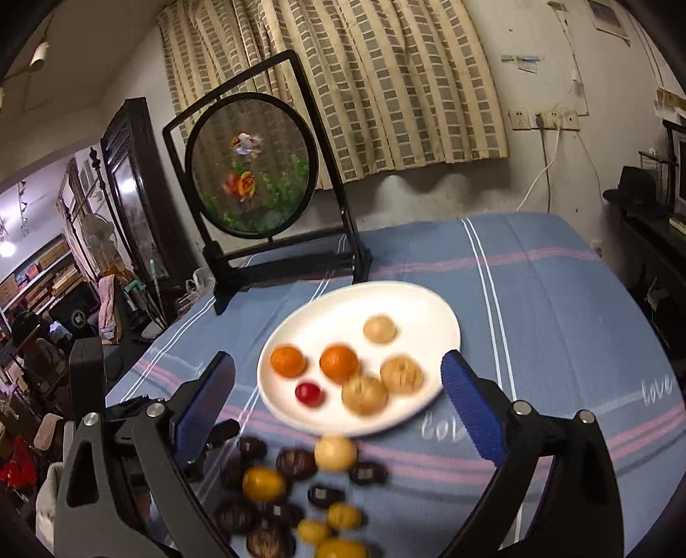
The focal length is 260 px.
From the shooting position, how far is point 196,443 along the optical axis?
0.219ft

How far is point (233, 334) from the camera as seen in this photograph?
1.516 feet

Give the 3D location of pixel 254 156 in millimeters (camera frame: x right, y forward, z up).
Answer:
(-159, 437, 230)

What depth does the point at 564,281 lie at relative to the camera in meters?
0.279

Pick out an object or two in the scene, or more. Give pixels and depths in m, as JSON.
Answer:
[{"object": "white oval plate", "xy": [420, 301], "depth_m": 0.351}, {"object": "round goldfish panel", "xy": [253, 172], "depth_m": 0.454}, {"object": "small red fruit", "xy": [309, 393], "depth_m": 0.265}]

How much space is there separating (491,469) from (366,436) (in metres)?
0.127

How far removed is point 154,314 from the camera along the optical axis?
173.0 centimetres

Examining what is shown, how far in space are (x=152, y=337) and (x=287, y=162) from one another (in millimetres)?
2190

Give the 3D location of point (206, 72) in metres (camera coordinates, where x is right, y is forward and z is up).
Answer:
(-0.672, 0.892, 1.048)

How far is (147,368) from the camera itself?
1.387 ft

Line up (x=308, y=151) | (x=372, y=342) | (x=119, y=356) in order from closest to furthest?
(x=372, y=342) < (x=308, y=151) < (x=119, y=356)

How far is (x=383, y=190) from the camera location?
1052mm

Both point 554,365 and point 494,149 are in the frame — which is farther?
point 494,149

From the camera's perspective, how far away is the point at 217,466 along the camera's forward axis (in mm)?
228

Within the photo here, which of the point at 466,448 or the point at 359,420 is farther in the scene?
the point at 359,420

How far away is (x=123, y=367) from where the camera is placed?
1409 millimetres

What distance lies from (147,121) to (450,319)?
74.68 inches

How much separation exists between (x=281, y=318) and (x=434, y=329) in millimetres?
268
